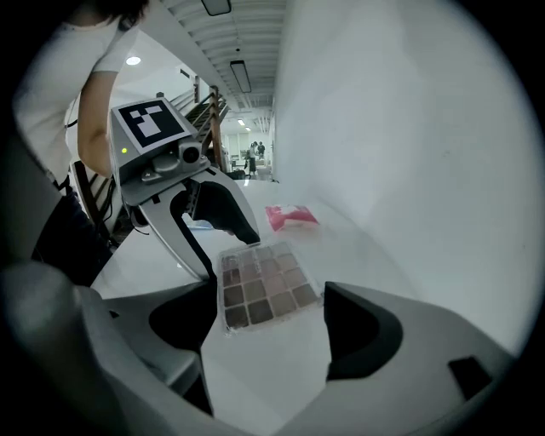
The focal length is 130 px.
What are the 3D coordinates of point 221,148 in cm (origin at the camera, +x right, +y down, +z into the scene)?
(-99.4, -136.2, 225.8)

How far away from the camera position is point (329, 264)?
160 mm

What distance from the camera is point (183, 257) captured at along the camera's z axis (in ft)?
0.288

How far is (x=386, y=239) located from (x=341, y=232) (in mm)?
79

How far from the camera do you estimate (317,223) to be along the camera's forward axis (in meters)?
0.222

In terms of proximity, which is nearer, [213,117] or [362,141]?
[362,141]

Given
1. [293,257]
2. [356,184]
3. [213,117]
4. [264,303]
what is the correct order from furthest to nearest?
1. [213,117]
2. [356,184]
3. [293,257]
4. [264,303]

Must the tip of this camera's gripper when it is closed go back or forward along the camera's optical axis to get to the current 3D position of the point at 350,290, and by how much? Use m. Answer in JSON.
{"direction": "back", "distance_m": 0.049}

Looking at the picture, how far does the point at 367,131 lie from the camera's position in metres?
0.188

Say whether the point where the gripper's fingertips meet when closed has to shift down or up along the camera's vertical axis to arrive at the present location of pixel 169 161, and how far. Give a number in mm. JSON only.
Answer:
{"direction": "up", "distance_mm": 105}

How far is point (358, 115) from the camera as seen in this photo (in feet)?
0.653

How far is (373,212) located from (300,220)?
14.0 cm

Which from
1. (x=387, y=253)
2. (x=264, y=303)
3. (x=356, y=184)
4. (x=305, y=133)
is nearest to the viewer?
(x=264, y=303)

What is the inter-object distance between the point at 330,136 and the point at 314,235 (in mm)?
319

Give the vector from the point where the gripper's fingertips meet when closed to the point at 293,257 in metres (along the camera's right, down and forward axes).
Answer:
(0.027, -0.015, 0.009)

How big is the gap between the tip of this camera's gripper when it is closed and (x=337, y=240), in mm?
154

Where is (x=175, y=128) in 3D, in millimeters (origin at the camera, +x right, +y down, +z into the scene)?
(-94, -87, 92)

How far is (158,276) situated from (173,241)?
0.437 ft

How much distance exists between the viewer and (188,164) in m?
0.110

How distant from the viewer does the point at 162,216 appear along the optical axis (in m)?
0.085

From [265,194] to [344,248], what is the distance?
0.297 meters

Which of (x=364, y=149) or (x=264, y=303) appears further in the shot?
(x=364, y=149)

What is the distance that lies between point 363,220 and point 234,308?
264 mm

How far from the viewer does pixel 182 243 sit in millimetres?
91

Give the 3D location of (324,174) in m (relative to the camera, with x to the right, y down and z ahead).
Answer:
(0.177, -0.145, 0.401)

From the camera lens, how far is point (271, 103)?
2.681m
